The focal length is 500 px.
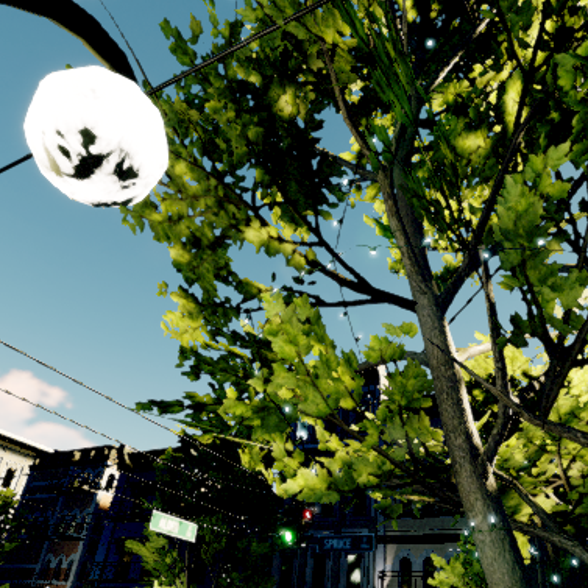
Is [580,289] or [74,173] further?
[580,289]

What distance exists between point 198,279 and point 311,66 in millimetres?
1871

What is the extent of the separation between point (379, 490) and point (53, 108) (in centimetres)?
244

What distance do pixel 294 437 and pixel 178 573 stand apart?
27.7ft

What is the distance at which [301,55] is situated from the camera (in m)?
3.15

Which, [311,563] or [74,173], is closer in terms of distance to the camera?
[74,173]

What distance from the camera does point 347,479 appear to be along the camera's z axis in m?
2.75

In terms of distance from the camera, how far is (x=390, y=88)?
2220 millimetres

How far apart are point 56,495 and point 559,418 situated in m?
33.1

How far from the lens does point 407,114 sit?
230 cm

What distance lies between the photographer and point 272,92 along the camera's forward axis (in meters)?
3.17

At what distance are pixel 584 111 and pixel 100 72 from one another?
5.06 ft

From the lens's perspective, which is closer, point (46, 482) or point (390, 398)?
point (390, 398)

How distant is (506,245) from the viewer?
208cm

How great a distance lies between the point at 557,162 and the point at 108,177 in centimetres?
158

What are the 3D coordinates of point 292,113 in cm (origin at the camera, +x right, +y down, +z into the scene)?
(1, -104, 317)

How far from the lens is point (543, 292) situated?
199 centimetres

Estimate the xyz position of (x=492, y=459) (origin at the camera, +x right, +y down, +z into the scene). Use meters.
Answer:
(1.11, 0.92, 2.58)

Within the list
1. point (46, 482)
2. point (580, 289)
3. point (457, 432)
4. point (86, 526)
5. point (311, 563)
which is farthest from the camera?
point (46, 482)

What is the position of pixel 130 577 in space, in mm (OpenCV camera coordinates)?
(-8201, 14351, 24082)

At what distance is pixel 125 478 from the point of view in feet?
91.9

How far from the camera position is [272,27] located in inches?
113

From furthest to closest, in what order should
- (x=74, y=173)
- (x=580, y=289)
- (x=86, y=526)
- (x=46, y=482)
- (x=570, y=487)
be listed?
(x=46, y=482) → (x=86, y=526) → (x=570, y=487) → (x=580, y=289) → (x=74, y=173)
